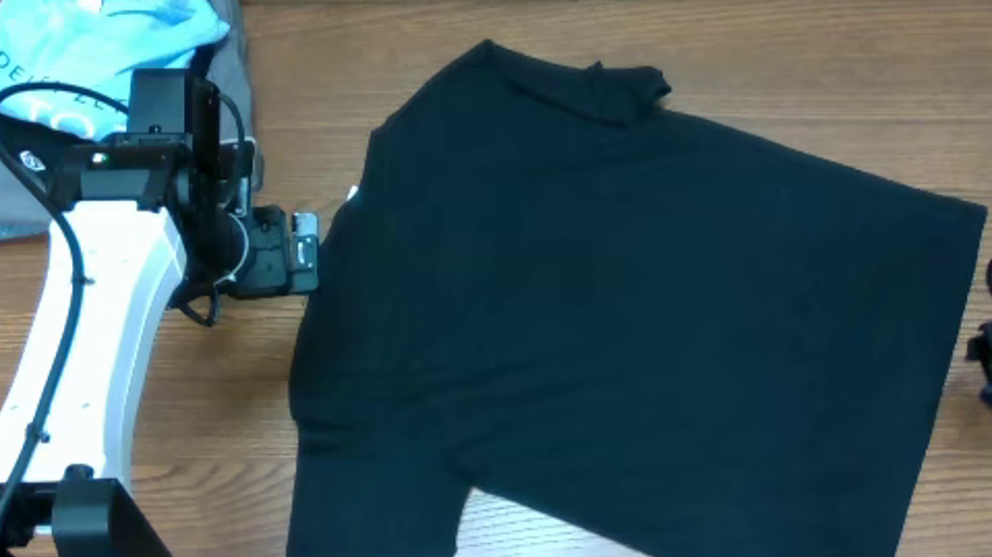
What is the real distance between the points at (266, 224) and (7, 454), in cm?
32.9
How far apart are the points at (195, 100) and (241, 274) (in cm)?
13.9
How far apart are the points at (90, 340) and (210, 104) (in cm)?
24.1
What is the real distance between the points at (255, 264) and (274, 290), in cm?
2.5
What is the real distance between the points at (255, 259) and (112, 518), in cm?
33.9
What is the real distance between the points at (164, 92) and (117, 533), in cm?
32.2
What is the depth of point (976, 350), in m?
0.819
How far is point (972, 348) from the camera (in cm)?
81.9
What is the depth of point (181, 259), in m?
0.560
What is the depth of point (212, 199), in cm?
61.1
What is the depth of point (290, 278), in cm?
74.4
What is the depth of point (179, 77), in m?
0.625
